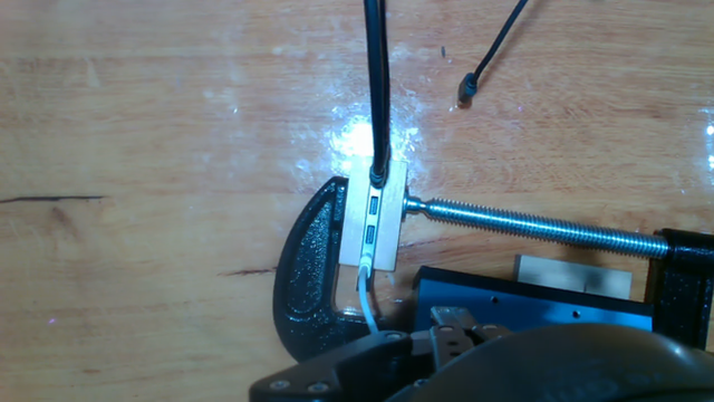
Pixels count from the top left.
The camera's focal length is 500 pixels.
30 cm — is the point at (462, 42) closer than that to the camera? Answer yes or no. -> No
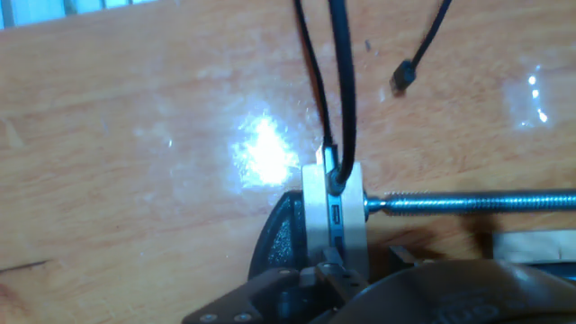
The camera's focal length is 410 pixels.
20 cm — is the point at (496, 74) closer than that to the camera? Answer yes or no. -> No
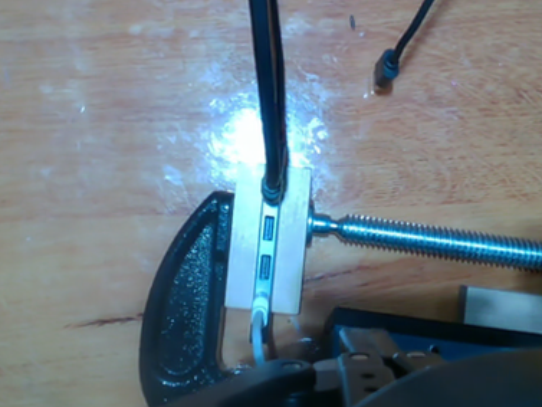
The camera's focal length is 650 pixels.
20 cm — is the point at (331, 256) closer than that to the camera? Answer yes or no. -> No
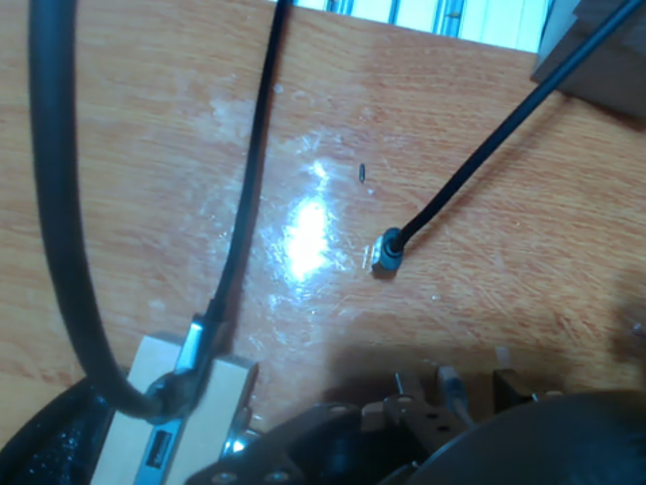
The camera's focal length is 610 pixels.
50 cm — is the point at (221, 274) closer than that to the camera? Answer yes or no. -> Yes
